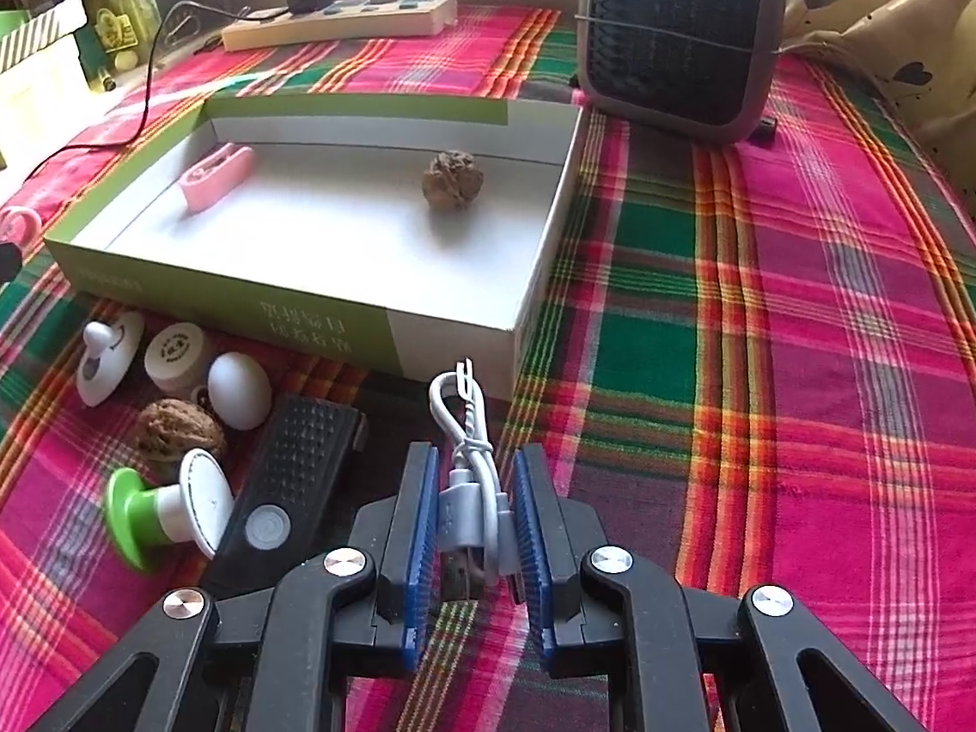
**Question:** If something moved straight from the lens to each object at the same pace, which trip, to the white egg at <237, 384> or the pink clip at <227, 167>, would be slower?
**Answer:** The pink clip.

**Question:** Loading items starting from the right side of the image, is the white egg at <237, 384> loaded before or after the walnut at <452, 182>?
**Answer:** After.

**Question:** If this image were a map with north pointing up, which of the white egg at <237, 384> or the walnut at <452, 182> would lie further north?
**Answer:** The walnut.

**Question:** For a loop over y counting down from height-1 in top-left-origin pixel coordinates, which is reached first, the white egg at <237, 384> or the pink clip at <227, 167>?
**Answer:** The white egg.

